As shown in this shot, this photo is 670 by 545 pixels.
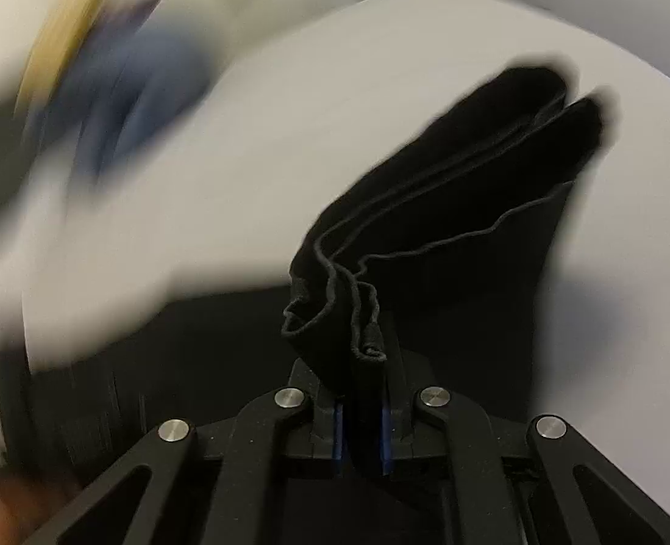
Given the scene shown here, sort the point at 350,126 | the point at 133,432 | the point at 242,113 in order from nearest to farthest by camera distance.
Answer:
the point at 133,432 → the point at 350,126 → the point at 242,113

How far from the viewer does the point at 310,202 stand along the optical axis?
1.421ft

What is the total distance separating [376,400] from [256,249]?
1.155ft

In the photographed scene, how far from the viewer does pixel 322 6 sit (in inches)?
81.72

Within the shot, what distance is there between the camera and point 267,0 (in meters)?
1.978

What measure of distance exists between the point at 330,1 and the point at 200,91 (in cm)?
148.8

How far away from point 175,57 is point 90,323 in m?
1.000

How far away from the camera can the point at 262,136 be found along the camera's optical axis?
0.645 m

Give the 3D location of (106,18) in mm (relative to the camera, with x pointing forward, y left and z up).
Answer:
(876, 803, 824)

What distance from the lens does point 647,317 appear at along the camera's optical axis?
0.584 ft

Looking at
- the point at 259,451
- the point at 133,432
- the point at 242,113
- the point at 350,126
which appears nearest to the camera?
the point at 259,451

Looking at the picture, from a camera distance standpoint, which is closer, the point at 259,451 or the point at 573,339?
the point at 259,451

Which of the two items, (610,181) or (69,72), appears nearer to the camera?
(610,181)

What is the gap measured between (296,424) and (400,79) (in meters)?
0.606

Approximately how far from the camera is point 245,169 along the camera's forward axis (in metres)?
0.578

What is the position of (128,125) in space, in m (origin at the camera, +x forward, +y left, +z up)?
(0.910, 0.609, 0.407)

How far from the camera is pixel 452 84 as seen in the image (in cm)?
47.7

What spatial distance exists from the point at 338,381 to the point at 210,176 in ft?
2.024

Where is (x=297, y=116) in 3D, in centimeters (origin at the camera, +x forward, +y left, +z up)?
(63.8, 7.2, 28.0)

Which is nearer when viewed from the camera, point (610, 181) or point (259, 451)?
point (259, 451)

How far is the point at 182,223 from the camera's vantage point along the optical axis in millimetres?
557

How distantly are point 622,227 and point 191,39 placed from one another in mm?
1515

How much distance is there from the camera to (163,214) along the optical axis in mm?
615
